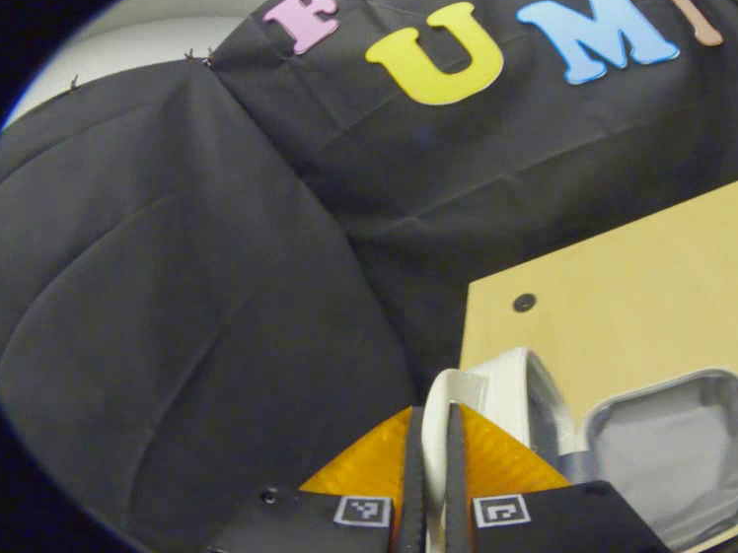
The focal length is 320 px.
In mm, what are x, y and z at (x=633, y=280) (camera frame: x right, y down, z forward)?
(516, 11, 461)

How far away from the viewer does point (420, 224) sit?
1.069 m

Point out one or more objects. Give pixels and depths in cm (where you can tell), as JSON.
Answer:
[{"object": "suitcase lid", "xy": [517, 399]}, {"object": "wooden table", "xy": [693, 259], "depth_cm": 36.9}]

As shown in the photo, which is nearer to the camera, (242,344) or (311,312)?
(242,344)

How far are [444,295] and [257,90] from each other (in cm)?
120.8

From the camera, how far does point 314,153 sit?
1.059 metres

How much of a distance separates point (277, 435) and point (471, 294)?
0.693 metres

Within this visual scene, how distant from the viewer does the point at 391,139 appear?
0.916 meters

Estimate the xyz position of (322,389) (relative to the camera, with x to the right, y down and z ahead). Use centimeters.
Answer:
(-15.9, 39.5, 92.0)

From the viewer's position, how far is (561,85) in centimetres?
58.7

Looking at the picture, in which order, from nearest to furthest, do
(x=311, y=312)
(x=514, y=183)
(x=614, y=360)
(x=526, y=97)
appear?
1. (x=614, y=360)
2. (x=526, y=97)
3. (x=514, y=183)
4. (x=311, y=312)

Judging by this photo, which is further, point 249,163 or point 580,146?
point 249,163

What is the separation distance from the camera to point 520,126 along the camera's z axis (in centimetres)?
72.4

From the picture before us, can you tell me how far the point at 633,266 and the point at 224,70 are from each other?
1609mm

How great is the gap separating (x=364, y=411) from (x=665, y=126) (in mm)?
1410

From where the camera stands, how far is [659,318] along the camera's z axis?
0.364 metres

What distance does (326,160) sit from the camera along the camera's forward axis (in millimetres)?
1059

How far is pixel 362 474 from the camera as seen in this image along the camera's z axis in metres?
0.080
